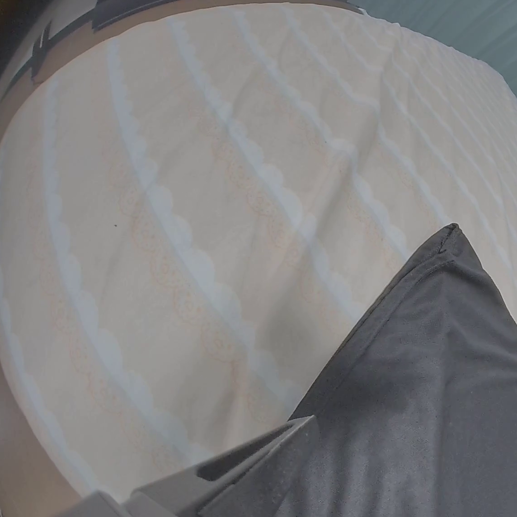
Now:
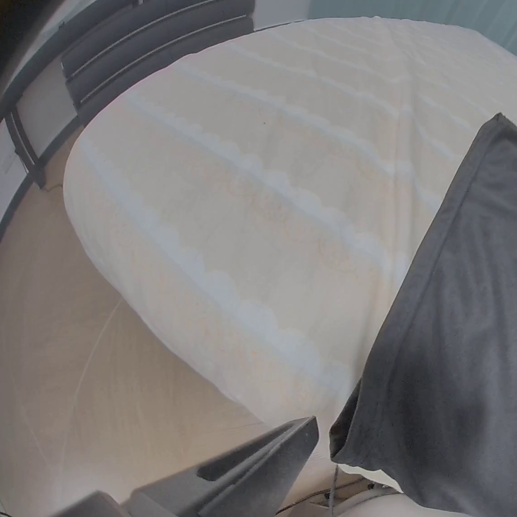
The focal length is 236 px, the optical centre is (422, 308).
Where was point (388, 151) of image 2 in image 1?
[251, 301]
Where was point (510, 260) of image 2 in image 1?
[366, 468]
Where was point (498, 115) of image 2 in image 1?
[452, 226]
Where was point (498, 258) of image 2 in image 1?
[350, 469]
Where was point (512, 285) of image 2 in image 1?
[358, 497]
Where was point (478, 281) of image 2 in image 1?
[316, 499]
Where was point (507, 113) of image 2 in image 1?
[473, 208]
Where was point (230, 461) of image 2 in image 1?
on the gripper
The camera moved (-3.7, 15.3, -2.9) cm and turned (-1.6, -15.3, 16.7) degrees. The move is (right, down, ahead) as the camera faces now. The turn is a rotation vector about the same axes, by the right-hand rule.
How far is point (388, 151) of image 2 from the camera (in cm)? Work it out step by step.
Match in image 1: (251, 301)
Lens distortion: too large to triangulate
Depth ≈ 17.9 cm
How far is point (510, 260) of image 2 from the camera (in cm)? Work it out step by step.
Match in image 1: (366, 468)
Lens distortion: too large to triangulate
Depth ≈ 18.3 cm
